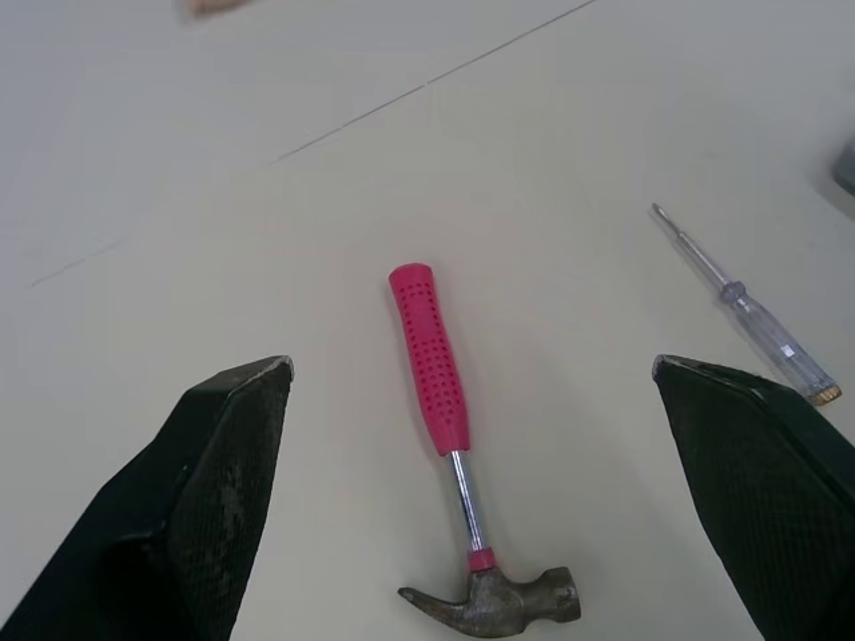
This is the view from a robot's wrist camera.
**Do you know how wide the pink handle is?**
2.1 centimetres.

**ok so the hammer and the pink handle, which one is further away from the camera in this shot**
The pink handle.

**Checking: how far is the screwdriver from my camera right now?**
26.0 centimetres.

